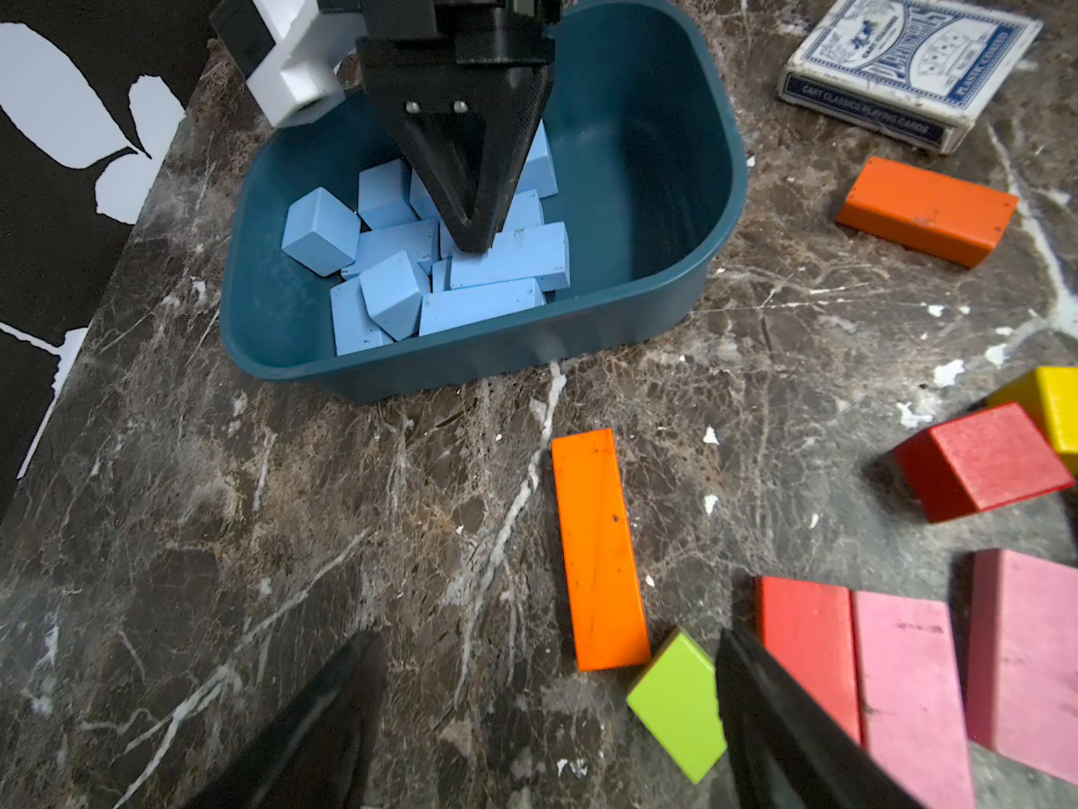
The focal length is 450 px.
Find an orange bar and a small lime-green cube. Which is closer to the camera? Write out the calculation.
Orange bar: pixel (609, 621), depth ≈ 18.0 cm
Small lime-green cube: pixel (672, 695), depth ≈ 15.4 cm
Comparison: 15.4 < 18.0
Closer to the camera: small lime-green cube
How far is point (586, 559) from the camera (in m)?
0.190
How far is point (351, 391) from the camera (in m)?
0.228
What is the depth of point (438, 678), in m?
0.202
